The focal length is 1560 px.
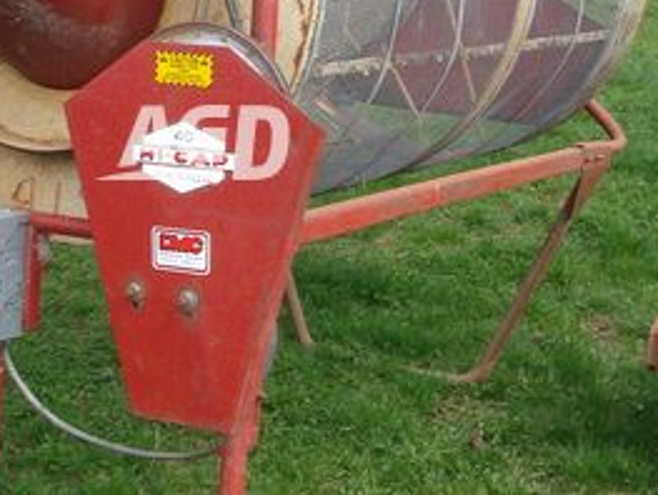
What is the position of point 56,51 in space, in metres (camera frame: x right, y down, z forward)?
(-0.60, -0.43, 3.38)

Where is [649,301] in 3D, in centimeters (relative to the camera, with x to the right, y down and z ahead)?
(117, 19, 588)

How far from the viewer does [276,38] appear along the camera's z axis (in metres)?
3.25

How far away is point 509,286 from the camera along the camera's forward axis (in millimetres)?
6093

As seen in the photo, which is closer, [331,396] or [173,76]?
[173,76]

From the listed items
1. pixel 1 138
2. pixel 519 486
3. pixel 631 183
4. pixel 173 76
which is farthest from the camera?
pixel 631 183

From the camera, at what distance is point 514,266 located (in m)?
6.31

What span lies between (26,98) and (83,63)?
0.29 meters

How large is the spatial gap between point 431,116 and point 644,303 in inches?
81.1

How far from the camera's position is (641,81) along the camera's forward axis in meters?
9.53

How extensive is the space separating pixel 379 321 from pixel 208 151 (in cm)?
269

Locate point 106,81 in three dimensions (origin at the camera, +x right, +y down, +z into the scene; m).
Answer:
(-0.43, -0.32, 2.96)

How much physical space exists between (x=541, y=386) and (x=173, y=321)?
89.0 inches

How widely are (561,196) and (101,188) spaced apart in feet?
14.9

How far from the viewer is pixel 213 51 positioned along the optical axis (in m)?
2.86

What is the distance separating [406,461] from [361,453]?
13 centimetres

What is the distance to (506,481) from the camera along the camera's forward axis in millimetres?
4354

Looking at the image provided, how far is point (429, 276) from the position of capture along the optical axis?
6.11 meters

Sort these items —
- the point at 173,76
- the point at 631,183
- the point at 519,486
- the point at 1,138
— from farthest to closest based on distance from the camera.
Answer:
the point at 631,183
the point at 519,486
the point at 1,138
the point at 173,76

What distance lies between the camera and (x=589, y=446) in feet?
14.9

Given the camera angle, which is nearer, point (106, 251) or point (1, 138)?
point (106, 251)

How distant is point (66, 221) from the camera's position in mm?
3214
